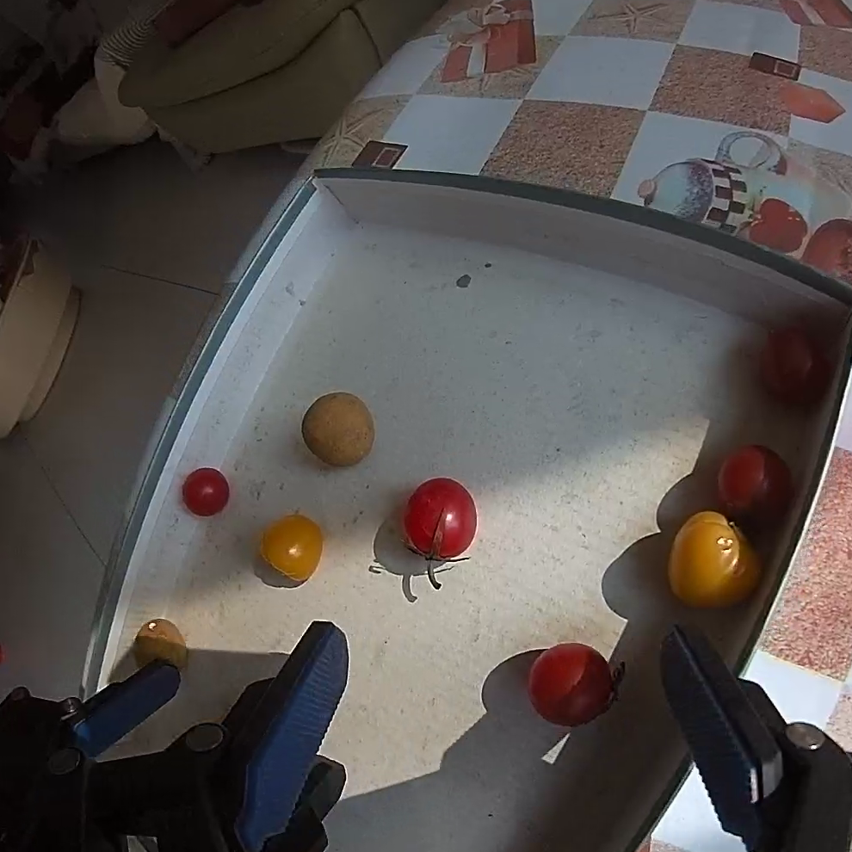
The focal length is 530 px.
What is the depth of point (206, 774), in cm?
6.4
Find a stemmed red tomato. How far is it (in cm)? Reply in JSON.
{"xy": [441, 515], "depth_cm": 14.8}
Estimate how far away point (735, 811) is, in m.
0.068
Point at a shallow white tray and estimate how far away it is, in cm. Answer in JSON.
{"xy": [585, 225], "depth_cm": 15.2}
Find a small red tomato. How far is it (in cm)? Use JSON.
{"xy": [206, 492], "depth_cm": 18.9}
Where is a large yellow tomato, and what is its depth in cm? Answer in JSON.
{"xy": [712, 561], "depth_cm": 12.2}
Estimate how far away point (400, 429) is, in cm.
18.0
